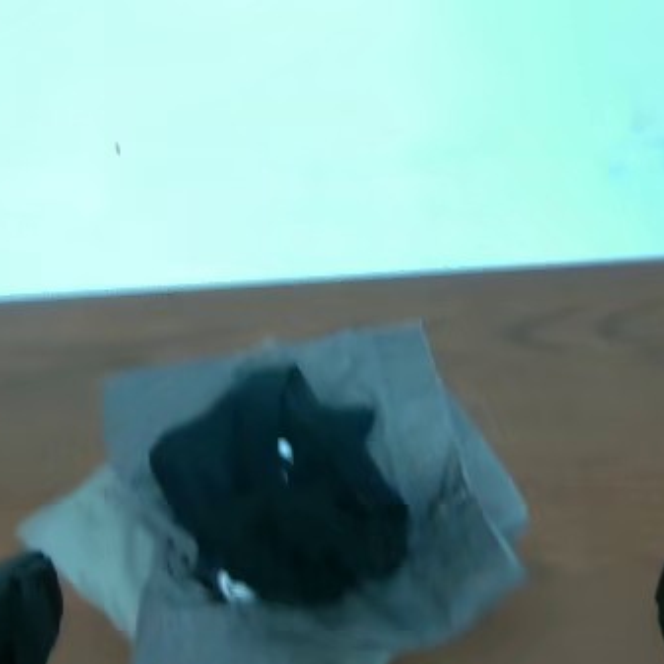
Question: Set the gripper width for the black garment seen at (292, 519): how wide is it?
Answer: ~12.4 cm

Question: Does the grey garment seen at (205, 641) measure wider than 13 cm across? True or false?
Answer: true

